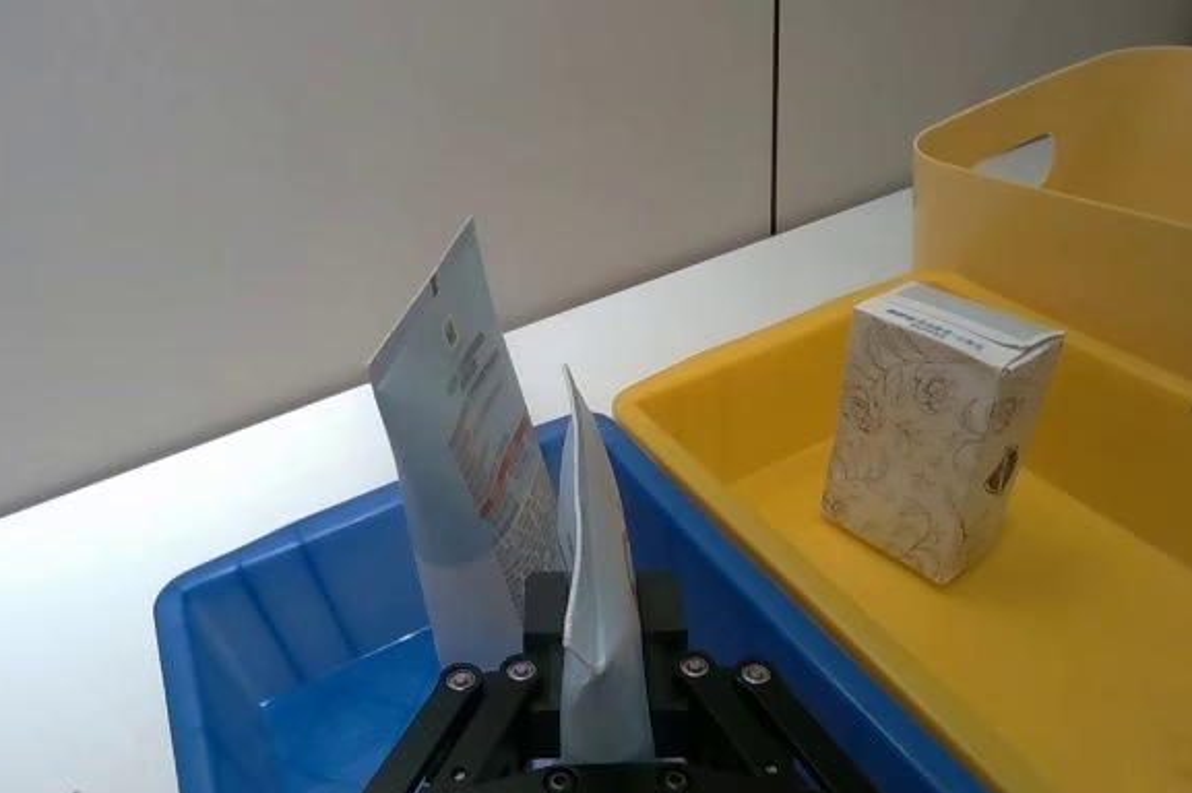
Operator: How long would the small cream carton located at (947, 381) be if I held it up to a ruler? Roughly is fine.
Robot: 10 cm
